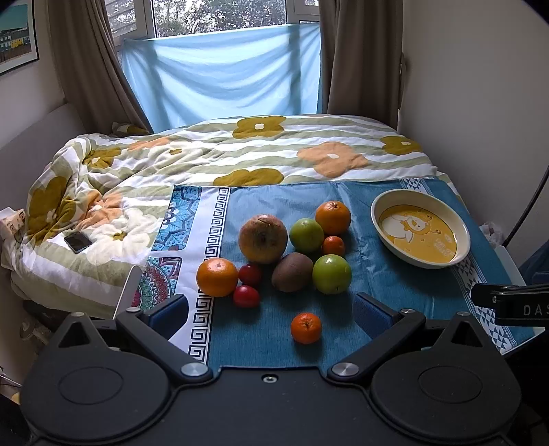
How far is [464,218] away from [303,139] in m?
0.86

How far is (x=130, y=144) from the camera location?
3.890 ft

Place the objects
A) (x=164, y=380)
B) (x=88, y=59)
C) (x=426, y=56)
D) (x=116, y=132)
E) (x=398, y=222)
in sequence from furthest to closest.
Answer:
(x=116, y=132)
(x=88, y=59)
(x=426, y=56)
(x=398, y=222)
(x=164, y=380)

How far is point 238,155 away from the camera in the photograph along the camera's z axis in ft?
3.49

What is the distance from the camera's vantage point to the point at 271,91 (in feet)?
4.96

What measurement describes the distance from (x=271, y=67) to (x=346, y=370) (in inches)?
69.35

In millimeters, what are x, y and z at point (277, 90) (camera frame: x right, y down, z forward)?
(46, -991, 1513)

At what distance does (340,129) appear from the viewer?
1190 millimetres

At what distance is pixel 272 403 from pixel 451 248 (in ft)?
1.54

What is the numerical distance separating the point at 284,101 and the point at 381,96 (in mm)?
664

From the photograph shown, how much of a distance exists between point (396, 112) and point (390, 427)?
5.853ft

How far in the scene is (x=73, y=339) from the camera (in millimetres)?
70

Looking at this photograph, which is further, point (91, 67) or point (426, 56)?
point (91, 67)

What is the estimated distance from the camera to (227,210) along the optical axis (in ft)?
1.63

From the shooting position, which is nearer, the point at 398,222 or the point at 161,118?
the point at 398,222

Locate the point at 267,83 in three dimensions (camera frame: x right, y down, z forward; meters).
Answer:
(-0.021, -1.025, 1.472)

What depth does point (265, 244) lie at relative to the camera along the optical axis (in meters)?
0.36

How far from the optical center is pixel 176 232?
17.98 inches

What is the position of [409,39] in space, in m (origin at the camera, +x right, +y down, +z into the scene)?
(0.823, -1.171, 0.991)

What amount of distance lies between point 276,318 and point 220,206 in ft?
0.89

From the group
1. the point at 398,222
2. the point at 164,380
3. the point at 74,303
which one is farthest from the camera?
the point at 74,303

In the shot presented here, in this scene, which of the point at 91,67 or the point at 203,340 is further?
the point at 91,67

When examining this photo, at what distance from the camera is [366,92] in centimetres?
138.0
